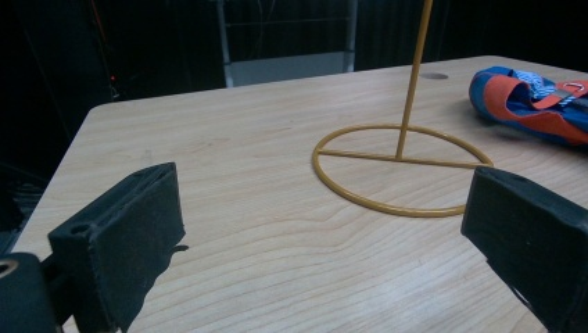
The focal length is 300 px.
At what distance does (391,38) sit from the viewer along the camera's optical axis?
2382 mm

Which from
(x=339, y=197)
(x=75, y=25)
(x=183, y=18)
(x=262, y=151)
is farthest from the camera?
(x=183, y=18)

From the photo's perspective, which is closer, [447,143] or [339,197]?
[339,197]

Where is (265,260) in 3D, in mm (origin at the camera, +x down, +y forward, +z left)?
(57, 184, 17)

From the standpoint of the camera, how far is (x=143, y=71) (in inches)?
66.04

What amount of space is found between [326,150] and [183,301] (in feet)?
0.61

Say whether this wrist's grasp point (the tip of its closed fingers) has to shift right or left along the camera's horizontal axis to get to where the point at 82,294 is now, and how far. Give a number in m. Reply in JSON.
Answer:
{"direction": "left", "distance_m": 0.050}

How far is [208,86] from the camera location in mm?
1647

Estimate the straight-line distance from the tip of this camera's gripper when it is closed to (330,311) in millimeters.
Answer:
78

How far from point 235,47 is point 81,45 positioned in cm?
77.3

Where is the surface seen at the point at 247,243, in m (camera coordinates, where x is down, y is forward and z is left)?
(0.050, 0.196, 0.030)

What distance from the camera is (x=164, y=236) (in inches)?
3.13

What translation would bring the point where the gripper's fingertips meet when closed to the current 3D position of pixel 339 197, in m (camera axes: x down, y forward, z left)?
(0.017, 0.122, -0.025)

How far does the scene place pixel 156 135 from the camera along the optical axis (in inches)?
13.68

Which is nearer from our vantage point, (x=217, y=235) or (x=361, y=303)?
(x=361, y=303)

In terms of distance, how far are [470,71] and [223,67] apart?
1.36 metres

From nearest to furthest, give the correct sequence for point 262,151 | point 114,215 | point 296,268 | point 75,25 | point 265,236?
1. point 114,215
2. point 296,268
3. point 265,236
4. point 262,151
5. point 75,25

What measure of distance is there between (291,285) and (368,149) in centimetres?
17.5

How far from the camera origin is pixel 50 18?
0.99m

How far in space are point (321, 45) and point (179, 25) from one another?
0.87 m

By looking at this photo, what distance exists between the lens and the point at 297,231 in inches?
8.07

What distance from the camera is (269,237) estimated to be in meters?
0.20

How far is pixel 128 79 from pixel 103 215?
1.98m

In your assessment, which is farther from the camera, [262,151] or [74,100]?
[74,100]

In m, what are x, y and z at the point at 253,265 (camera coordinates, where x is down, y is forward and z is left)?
(0.059, 0.180, 0.025)

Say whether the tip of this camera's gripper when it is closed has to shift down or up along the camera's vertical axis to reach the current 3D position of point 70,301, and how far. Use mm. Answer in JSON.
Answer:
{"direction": "down", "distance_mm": 18}

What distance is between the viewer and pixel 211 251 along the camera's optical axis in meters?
0.19
